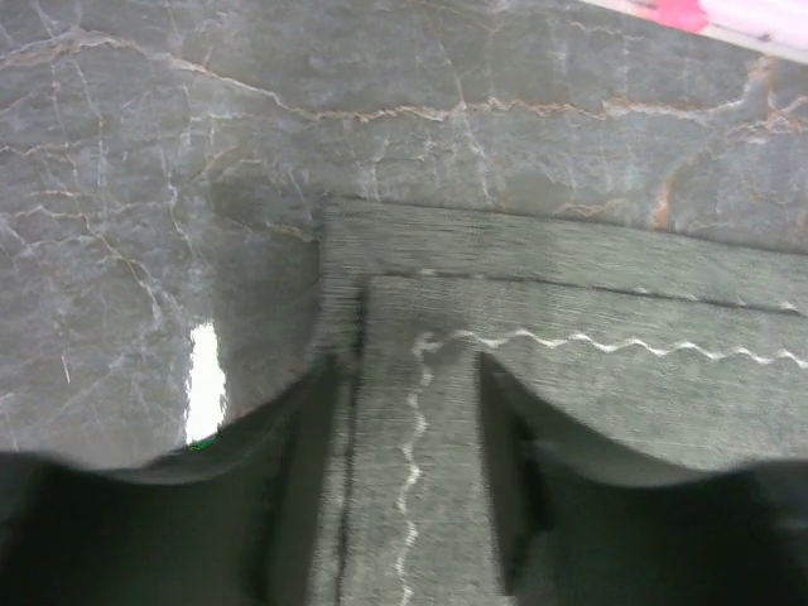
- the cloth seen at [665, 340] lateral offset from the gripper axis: right 10 cm
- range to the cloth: 18 cm
